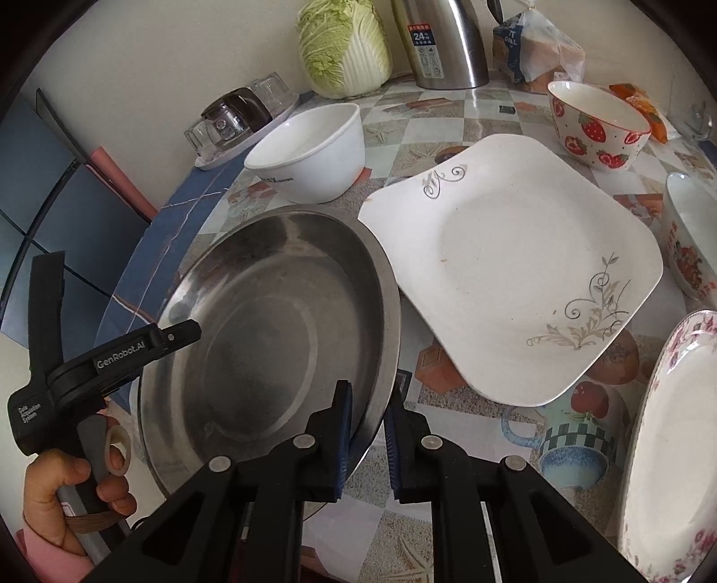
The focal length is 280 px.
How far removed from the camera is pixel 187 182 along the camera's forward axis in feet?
1.53

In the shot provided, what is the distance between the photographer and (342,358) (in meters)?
0.16

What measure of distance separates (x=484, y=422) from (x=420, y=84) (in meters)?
0.47

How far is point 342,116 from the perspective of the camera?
0.724 ft

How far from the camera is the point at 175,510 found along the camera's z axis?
4.4 cm

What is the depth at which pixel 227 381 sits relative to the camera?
0.18m

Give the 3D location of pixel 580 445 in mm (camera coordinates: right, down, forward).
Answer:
(114, 67, 99)

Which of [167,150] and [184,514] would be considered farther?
[167,150]

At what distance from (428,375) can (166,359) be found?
0.21 metres

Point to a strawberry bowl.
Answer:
(596, 123)

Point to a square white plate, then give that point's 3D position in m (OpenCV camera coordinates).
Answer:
(516,269), at (0.094, -0.029, 0.149)

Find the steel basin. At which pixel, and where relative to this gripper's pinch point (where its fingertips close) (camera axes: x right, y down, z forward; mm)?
[278,323], offset (-61, -31, 59)

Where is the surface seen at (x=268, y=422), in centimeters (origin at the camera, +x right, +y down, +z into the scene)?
(-6.0, 6.8, 15.9)

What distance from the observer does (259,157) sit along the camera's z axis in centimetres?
22.8

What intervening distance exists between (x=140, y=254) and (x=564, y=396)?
2.060 feet

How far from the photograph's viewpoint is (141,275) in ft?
1.15

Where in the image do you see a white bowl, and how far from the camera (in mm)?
[309,155], 182 mm

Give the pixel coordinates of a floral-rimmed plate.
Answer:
(668, 440)

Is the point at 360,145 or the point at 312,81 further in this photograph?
the point at 312,81

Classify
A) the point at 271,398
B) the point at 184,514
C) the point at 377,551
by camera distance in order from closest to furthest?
the point at 184,514
the point at 377,551
the point at 271,398

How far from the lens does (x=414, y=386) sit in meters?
0.15
